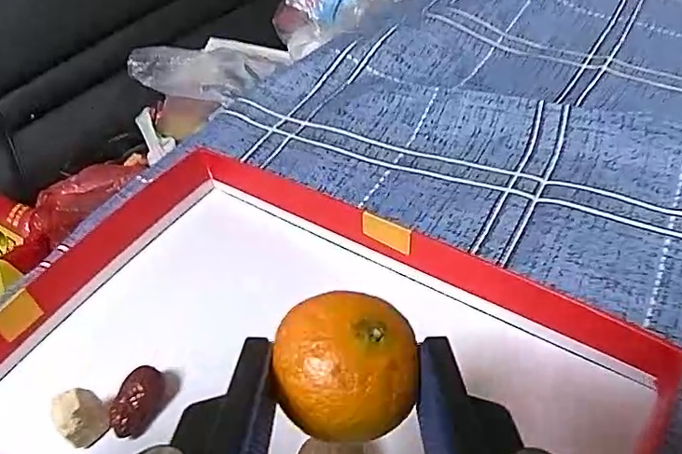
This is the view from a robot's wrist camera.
narrower than 6 cm, the orange? Return a boolean. true
i need the depth for the orange 10.3 cm
